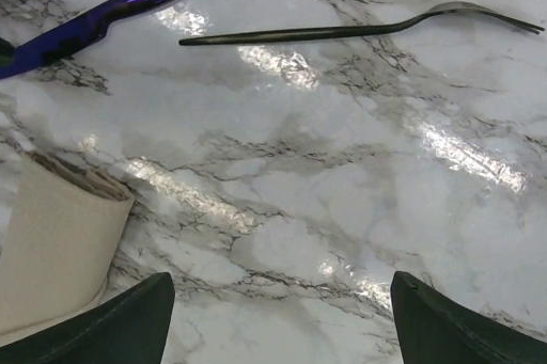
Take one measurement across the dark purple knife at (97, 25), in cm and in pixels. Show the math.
Physical span: about 2.0 cm
Edge pixels: (90, 10), (103, 36)
Span in the image = sqrt((103 - 90)^2 + (36 - 10)^2) = 29 px
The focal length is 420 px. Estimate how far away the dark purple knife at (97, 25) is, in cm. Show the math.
Depth = focal length * physical span / span in the image = 420 * 2.0 / 29 = 29.0 cm
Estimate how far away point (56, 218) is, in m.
0.30
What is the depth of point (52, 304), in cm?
31.9
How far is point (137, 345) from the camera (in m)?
0.12
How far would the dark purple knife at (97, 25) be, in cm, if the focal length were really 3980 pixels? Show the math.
Depth = focal length * physical span / span in the image = 3980 * 2.0 / 29 = 274.5 cm
